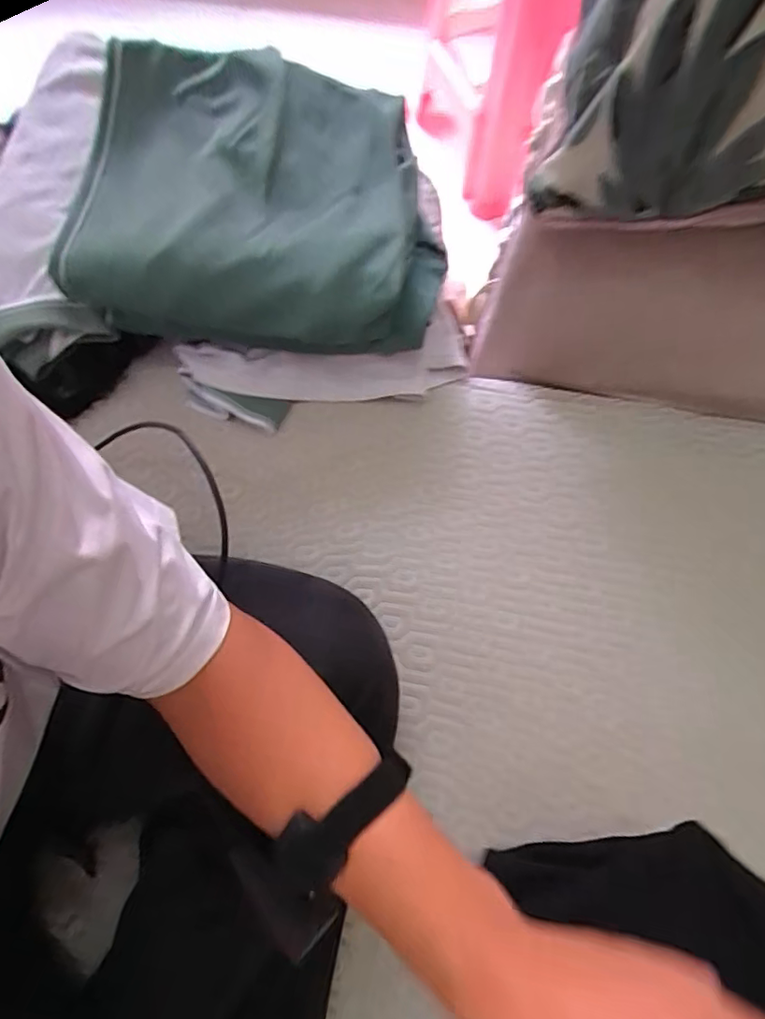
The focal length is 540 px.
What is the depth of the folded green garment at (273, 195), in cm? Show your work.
Endpoints: (50, 258), (446, 255)
Actual span: about 39.0 cm
Span in pixels = sqrt((446 - 50)^2 + (258 - 255)^2) = 396 px
Depth = focal length * actual span / span in pixels = 540 * 39.0 / 396 = 53.2 cm
